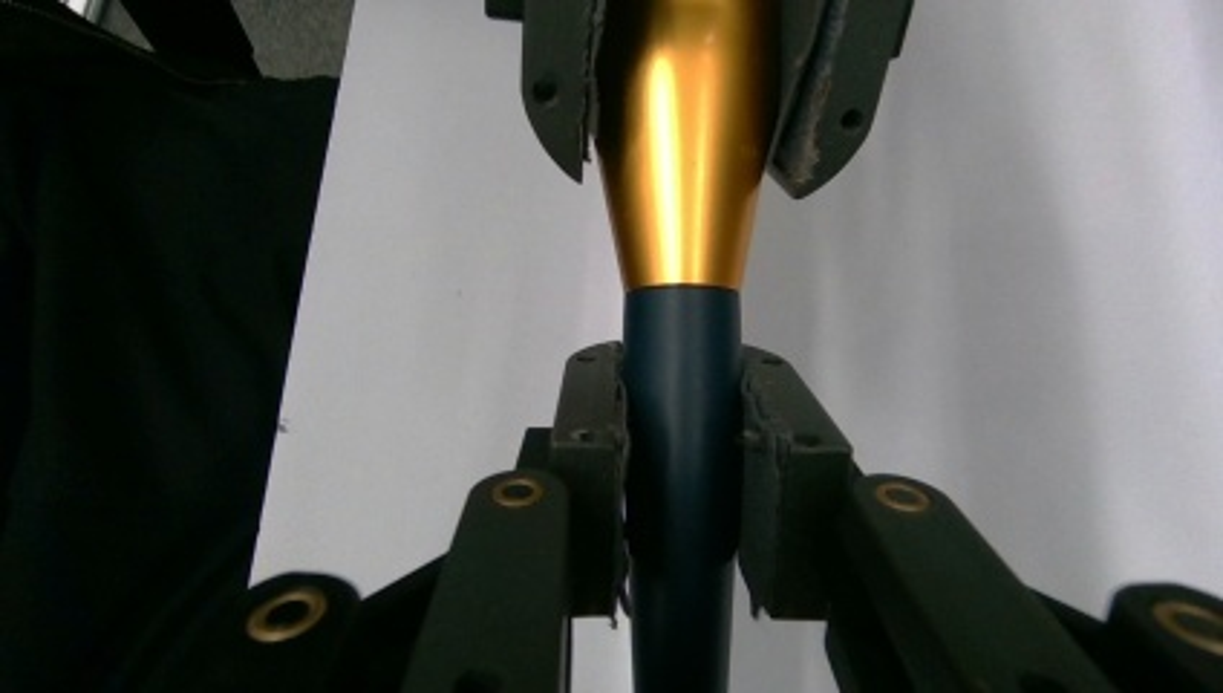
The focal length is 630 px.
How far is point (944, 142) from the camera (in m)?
0.181
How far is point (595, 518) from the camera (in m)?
0.069
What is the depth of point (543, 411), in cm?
16.3
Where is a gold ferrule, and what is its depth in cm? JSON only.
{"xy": [685, 53], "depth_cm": 7.3}
